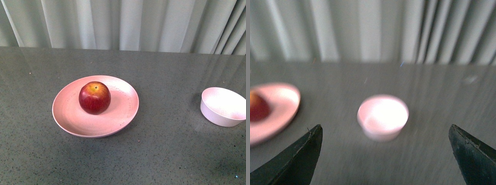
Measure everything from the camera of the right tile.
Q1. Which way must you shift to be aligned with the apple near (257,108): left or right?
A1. Confirmed: left.

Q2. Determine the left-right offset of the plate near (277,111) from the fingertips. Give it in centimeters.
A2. For the plate near (277,111): 27.7cm to the left.

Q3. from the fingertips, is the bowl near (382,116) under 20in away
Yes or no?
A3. yes

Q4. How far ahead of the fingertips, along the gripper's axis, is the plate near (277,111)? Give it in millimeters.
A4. 265mm or so.

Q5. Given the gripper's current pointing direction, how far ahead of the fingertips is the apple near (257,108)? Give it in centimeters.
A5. Approx. 23.1cm.

